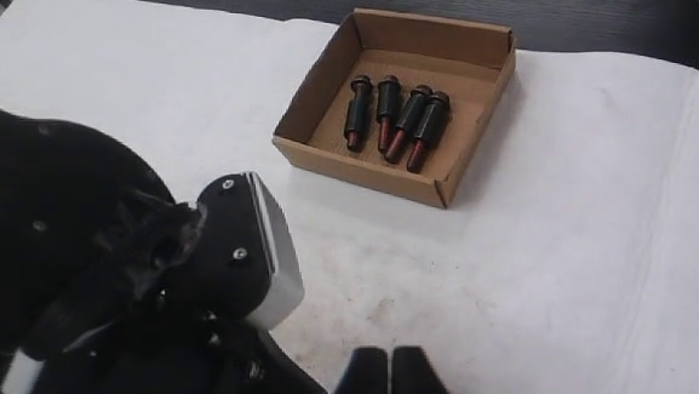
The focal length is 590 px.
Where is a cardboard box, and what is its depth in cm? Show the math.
Position in the image: (482, 47)
Endpoints: (309, 71), (489, 122)
Size in pixels = √((489 - 309)² + (122 - 71)²) = 187 px
True size ≈ 16.4 cm
Distance = focal length × true size / size in pixels = 590 × 16.4 / 187 = 51.7 cm
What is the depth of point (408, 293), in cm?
42.9
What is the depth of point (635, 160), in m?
0.437
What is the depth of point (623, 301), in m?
0.388
